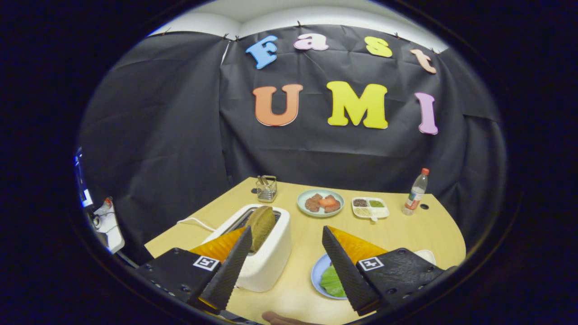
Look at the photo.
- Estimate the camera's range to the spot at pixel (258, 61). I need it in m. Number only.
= 0.729
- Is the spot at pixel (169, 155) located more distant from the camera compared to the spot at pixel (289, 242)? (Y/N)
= Y.
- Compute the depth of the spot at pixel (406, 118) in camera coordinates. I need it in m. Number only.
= 0.630
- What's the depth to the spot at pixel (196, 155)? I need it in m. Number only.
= 0.725
